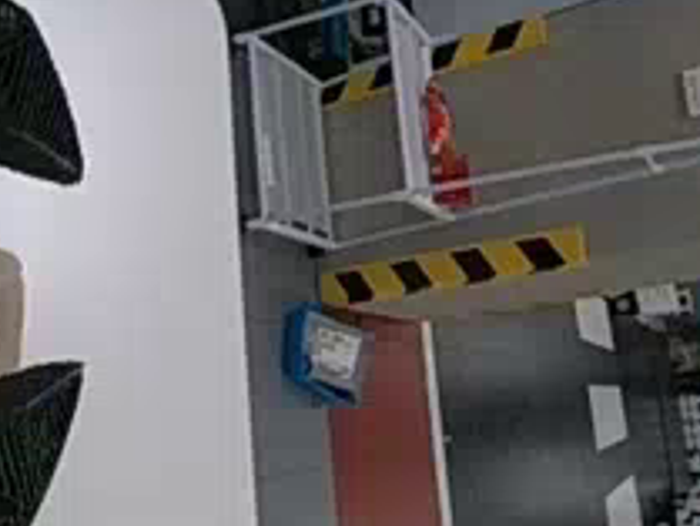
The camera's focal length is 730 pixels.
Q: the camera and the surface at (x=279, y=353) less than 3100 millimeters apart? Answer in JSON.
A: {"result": true}
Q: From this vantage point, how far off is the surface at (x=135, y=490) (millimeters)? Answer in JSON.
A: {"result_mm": 370}
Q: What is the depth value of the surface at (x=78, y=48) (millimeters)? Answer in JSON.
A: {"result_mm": 388}
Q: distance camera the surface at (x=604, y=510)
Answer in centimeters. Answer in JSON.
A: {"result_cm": 587}
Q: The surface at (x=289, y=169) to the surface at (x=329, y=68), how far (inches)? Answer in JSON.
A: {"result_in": 19}
